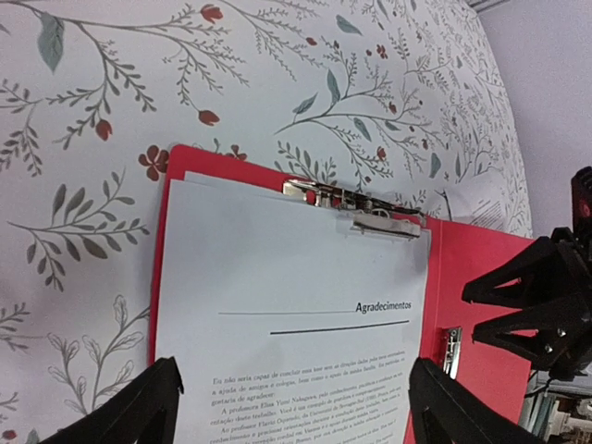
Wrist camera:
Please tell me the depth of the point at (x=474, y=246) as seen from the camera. 302 millimetres
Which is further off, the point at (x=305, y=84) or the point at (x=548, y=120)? The point at (x=548, y=120)
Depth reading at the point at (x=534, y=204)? 576 millimetres
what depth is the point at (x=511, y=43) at 534 millimetres
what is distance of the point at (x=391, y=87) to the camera 266 millimetres
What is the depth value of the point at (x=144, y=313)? 134 millimetres
